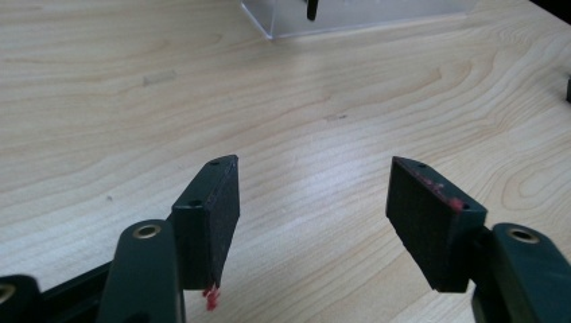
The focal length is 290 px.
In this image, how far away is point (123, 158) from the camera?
161mm

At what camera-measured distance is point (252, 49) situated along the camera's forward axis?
0.786ft

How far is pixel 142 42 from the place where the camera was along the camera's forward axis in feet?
0.711

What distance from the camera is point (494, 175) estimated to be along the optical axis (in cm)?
21.3

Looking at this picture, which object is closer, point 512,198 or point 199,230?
point 199,230

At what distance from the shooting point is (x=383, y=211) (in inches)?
6.88

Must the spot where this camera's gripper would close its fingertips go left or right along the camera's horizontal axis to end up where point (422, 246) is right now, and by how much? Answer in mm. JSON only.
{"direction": "right", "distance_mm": 29}

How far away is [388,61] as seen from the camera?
271mm

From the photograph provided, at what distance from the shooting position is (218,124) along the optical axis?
18.8cm

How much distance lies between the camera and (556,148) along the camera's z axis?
24.6 cm

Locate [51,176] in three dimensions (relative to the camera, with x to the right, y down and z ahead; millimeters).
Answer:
(-118, 8, 147)

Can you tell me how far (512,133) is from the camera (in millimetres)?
246

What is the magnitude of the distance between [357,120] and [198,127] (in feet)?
0.370

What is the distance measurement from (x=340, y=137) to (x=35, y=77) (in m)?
0.196

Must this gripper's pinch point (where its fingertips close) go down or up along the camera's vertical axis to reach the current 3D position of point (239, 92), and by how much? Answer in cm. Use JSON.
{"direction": "up", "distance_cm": 5.7}

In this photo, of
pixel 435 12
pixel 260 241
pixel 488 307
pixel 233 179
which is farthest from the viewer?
pixel 435 12

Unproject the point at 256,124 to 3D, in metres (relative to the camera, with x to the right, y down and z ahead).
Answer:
(-0.019, -0.025, 0.194)

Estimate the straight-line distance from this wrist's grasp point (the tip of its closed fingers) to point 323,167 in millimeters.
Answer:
73

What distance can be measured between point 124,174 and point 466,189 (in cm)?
21.5

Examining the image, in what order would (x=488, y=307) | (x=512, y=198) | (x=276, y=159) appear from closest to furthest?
(x=488, y=307)
(x=276, y=159)
(x=512, y=198)

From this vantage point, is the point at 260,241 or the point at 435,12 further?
the point at 435,12

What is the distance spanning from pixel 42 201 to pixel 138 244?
11.5cm

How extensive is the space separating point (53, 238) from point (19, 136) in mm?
65

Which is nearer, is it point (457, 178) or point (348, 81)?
point (457, 178)

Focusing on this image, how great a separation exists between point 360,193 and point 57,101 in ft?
0.621

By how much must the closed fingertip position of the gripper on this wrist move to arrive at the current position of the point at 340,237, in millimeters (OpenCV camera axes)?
(20, 34, 46)

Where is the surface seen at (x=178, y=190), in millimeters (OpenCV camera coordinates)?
(-58, 15, 157)
